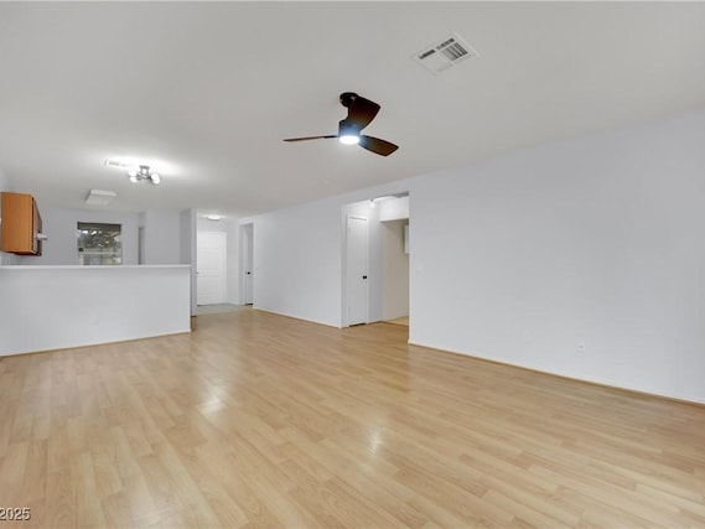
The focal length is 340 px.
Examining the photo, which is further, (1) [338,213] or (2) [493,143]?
(1) [338,213]

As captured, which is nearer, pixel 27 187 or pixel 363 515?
pixel 363 515

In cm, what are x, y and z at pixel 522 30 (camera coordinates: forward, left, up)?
(186, -95, 131)

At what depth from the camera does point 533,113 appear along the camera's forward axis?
289cm

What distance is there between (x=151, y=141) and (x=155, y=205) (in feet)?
14.7

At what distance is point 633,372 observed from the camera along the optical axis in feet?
10.2

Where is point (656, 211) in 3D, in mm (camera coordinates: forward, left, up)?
(3012, -2764, 484)

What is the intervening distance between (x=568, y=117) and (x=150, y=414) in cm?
435

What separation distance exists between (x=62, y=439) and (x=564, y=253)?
15.1 feet

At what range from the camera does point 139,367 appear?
3.96m

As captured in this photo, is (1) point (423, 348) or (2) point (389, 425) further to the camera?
(1) point (423, 348)

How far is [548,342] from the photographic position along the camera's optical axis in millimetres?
3664

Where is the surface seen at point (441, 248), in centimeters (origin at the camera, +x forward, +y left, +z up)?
(467, -125, 22)

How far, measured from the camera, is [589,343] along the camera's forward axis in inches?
133

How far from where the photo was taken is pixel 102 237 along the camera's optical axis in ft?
27.8

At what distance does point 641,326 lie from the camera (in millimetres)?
3073

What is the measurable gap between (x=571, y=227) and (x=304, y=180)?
361 centimetres

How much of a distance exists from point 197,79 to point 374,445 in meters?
2.80

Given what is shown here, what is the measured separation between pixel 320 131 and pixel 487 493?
308cm

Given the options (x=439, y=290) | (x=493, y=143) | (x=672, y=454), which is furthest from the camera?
(x=439, y=290)

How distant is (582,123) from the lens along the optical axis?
10.2ft

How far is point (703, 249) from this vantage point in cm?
280

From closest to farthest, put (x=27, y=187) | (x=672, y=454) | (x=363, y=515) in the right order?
(x=363, y=515) → (x=672, y=454) → (x=27, y=187)
